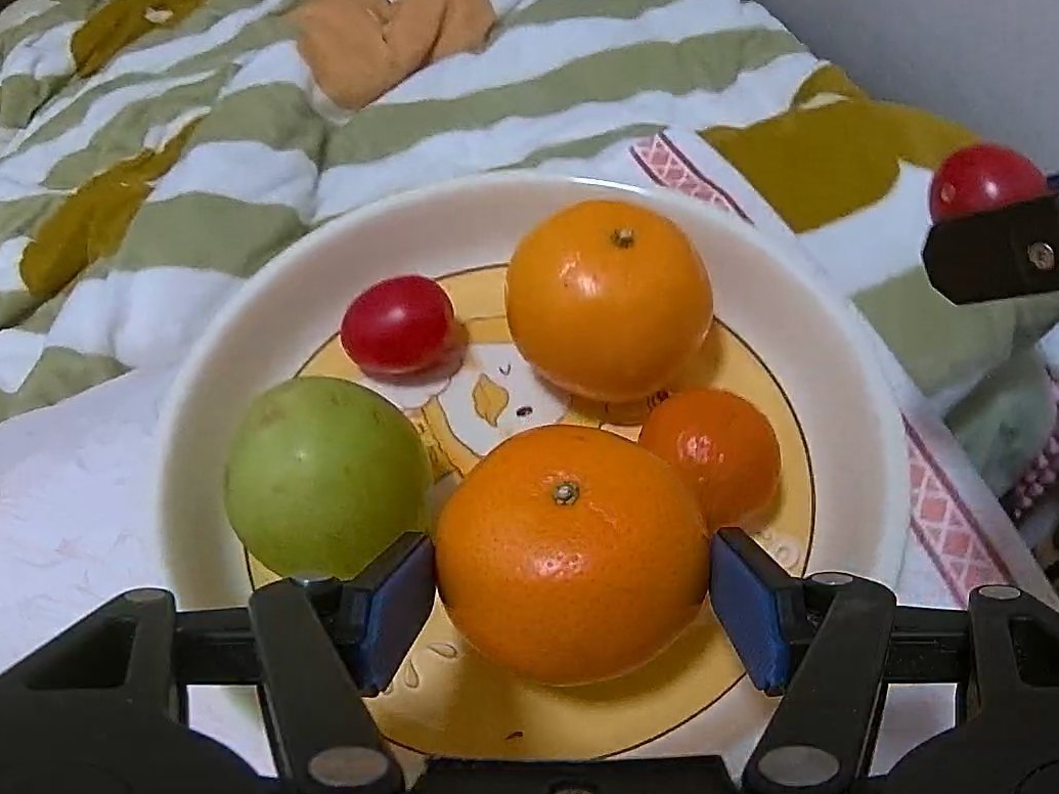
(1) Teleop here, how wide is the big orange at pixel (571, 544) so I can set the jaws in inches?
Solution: 2.0 in
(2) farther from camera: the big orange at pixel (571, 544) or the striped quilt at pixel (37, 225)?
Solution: the striped quilt
